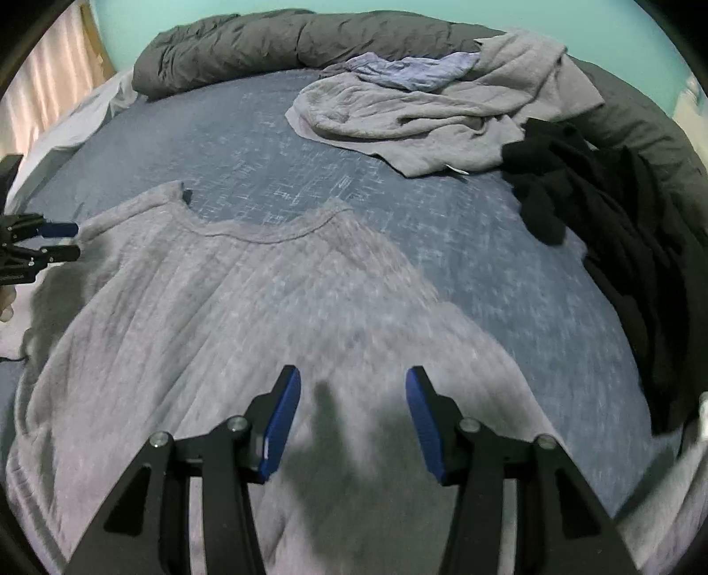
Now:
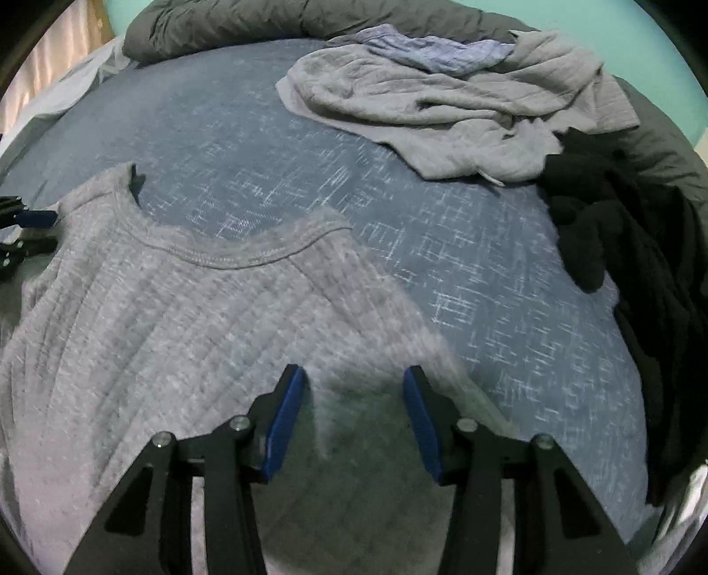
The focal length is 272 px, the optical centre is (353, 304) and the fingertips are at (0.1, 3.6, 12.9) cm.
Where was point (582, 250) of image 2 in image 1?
[539, 212]
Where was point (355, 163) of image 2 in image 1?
[354, 171]
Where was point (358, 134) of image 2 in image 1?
[355, 150]
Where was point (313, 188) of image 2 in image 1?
[326, 190]
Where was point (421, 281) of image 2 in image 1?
[406, 243]
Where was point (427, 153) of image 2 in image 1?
[407, 158]
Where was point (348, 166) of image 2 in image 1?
[350, 173]
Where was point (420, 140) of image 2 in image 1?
[402, 149]
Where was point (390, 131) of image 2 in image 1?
[379, 144]
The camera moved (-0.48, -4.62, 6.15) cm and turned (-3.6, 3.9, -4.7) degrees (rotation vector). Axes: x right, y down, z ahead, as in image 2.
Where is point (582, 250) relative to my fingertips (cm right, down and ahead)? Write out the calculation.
In image 1: (539, 212)
Lens distortion: too large to triangulate
Depth ≈ 15.2 cm
Right of the camera ≈ 17.9 cm
Down from the camera ≈ -4.2 cm
Offset = (right, down, depth) - fingertips = (17.9, -4.2, 15.2) - (0.1, 3.6, 12.9) = (17.8, -7.8, 2.3) cm
If I closed now, would that point be between the fingertips? no
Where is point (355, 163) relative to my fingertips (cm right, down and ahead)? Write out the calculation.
In image 1: (354, 171)
Lens distortion: too large to triangulate
Depth ≈ 18.4 cm
Right of the camera ≈ 0.2 cm
Down from the camera ≈ -10.5 cm
Offset = (right, down, depth) - fingertips = (0.2, -10.5, 18.4) - (0.1, 3.6, 12.9) = (0.1, -14.1, 5.5) cm
If I closed now, would that point be between the fingertips? no
